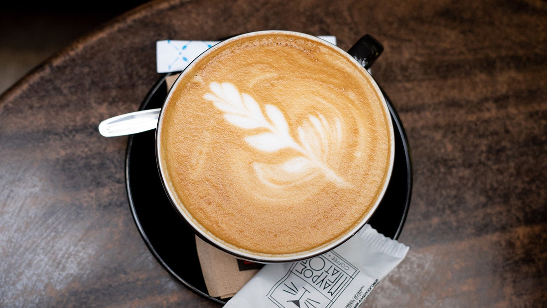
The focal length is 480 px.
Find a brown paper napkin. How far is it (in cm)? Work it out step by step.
Pixel: (223, 270)
Edge pixels: (196, 247), (243, 285)
Apparent size = sqrt((243 - 196)**2 + (285 - 247)**2) = 60 px
Real size ~ 3.1 cm
Depth = focal length * real size / apparent size = 480 * 3.1 / 60 = 24.8 cm
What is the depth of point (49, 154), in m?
0.26
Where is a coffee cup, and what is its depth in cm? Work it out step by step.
Pixel: (276, 144)
Edge pixels: (167, 195), (382, 95)
Apparent size = sqrt((382 - 167)**2 + (195 - 95)**2) = 237 px
Real size ~ 11.4 cm
Depth = focal length * real size / apparent size = 480 * 11.4 / 237 = 23.1 cm
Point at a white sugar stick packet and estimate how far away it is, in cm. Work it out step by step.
Pixel: (188, 52)
Edge pixels: (156, 57), (334, 37)
Apparent size = sqrt((334 - 156)**2 + (57 - 37)**2) = 179 px
Real size ~ 10.1 cm
Depth = focal length * real size / apparent size = 480 * 10.1 / 179 = 27.1 cm
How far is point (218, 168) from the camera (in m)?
0.23
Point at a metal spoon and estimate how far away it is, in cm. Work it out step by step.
Pixel: (129, 123)
Edge pixels: (99, 130), (158, 116)
Apparent size = sqrt((158 - 99)**2 + (130 - 116)**2) = 61 px
Real size ~ 3.2 cm
Depth = focal length * real size / apparent size = 480 * 3.2 / 61 = 25.2 cm
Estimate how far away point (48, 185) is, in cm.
25.7
